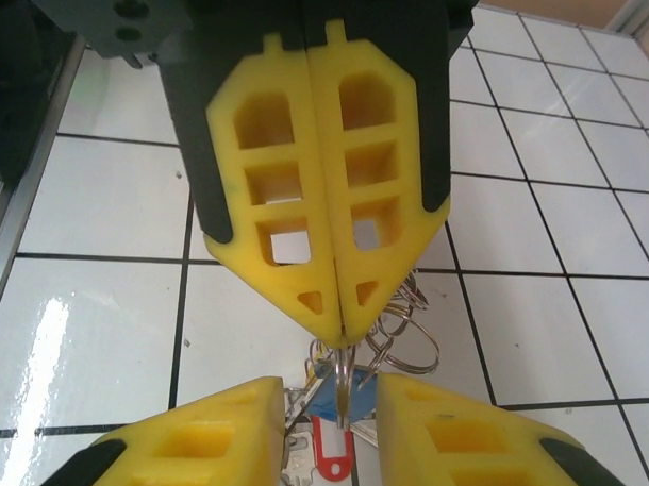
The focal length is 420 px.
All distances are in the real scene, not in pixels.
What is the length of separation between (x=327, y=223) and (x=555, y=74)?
550 millimetres

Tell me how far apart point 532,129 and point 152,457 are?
0.48 m

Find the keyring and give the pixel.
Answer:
(344, 380)

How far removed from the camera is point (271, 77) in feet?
0.25

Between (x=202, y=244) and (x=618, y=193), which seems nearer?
(x=202, y=244)

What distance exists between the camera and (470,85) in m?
0.46

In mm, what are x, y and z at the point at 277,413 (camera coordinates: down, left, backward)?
(33, 9, -81)

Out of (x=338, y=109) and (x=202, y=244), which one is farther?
(x=202, y=244)

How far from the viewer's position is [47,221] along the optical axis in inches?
10.42

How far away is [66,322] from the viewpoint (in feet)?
0.78

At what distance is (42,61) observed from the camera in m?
0.31

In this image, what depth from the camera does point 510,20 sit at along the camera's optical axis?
0.56m

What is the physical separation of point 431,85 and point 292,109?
2.7 cm

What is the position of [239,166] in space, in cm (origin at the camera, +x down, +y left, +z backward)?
(-1.5, 1.6, -8.1)

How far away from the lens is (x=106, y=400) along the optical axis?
8.75 inches

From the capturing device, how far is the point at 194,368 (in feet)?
0.79

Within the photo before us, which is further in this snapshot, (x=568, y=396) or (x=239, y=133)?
(x=568, y=396)

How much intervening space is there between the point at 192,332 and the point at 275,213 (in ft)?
0.62
